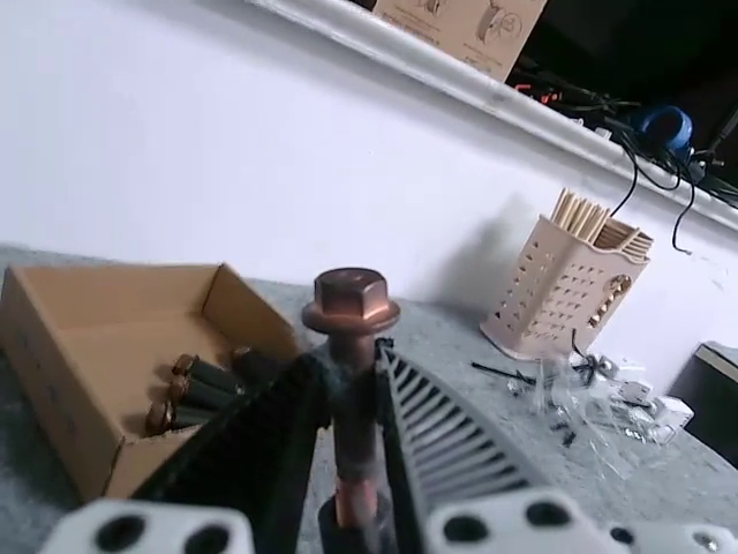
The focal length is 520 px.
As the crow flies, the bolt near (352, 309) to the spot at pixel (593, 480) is 40.0 cm.
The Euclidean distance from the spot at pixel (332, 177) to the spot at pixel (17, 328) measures 30.1 cm.
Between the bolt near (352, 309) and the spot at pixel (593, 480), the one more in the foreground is the bolt near (352, 309).
